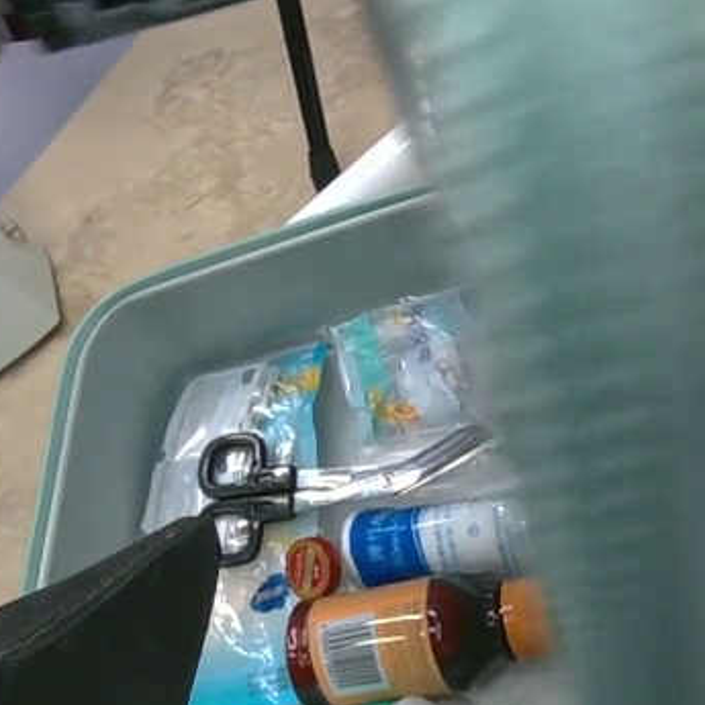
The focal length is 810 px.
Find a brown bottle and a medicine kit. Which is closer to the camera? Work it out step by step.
Brown bottle: at (419, 636), depth ≈ 28.4 cm
Medicine kit: at (307, 346), depth ≈ 39.6 cm
Depths: 28.4 < 39.6
Closer to the camera: brown bottle
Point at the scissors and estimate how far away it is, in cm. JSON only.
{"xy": [252, 493], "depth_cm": 35.1}
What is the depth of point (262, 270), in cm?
36.8
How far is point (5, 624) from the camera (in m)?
0.092
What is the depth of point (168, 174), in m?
0.560
